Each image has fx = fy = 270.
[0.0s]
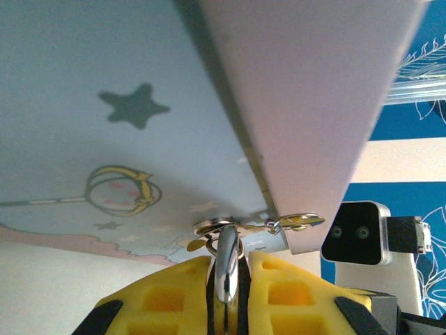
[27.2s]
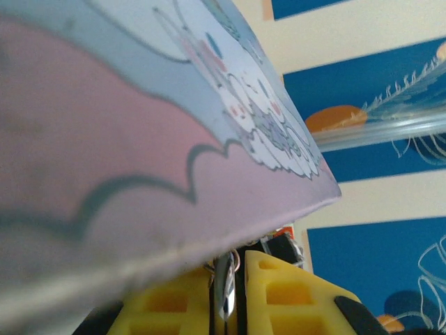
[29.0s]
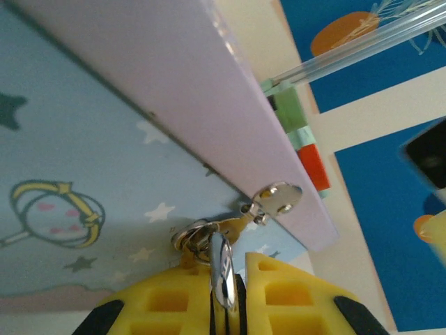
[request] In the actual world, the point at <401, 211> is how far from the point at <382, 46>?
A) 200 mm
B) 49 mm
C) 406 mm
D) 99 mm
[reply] C
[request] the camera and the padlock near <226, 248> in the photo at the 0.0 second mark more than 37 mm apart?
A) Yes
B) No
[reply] A
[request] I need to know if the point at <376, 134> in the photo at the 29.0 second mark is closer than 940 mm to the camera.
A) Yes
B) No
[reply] A
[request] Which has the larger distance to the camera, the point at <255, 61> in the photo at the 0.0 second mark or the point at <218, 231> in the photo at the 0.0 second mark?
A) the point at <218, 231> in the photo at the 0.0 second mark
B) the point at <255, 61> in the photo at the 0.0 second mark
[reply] A
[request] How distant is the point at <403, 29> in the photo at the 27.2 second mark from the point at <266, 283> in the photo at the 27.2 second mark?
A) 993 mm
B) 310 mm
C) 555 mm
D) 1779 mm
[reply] C
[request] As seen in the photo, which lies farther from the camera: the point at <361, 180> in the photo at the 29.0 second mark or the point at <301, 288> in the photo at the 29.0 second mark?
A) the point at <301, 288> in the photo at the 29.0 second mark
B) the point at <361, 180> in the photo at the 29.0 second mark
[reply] B
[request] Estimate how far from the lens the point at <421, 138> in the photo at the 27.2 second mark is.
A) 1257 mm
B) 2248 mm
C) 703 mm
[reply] C
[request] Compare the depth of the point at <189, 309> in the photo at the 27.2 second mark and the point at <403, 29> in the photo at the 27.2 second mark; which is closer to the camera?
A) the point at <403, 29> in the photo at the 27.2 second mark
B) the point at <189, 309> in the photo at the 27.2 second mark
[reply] B
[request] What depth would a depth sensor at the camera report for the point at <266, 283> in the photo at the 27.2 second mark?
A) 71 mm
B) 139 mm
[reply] A
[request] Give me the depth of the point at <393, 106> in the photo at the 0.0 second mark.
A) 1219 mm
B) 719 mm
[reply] B
